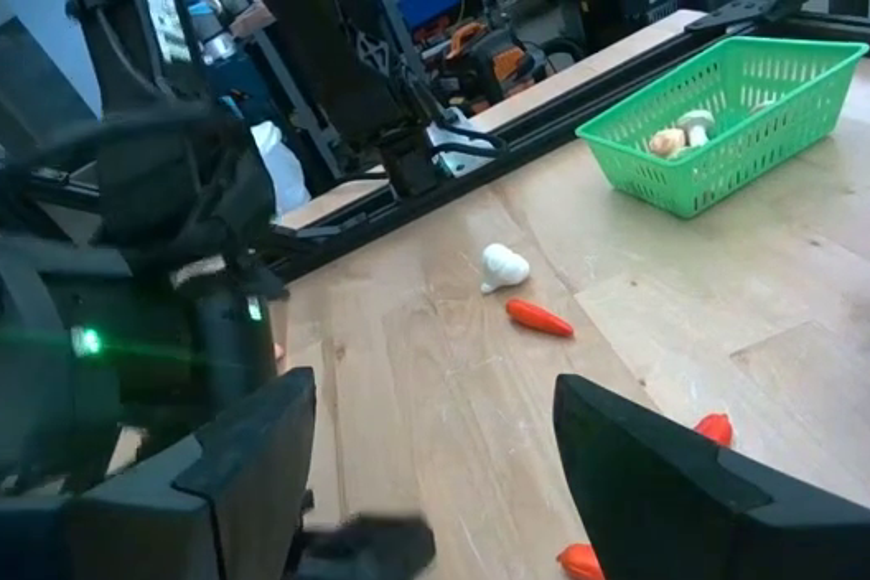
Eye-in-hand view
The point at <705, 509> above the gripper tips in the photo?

no

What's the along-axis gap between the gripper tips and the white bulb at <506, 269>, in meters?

0.286 m

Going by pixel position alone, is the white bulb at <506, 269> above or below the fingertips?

above

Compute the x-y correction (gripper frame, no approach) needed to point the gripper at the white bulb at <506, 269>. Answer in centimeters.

right by 7.8 cm, down by 6.4 cm

